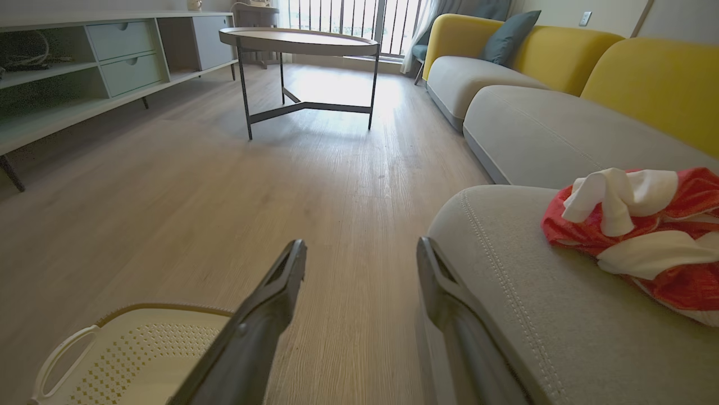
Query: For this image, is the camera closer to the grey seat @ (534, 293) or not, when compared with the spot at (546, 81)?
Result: Yes.
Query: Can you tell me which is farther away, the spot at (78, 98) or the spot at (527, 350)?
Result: The spot at (78, 98).
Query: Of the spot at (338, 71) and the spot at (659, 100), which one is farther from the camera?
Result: The spot at (338, 71).
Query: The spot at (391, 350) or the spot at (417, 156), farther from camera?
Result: The spot at (417, 156).
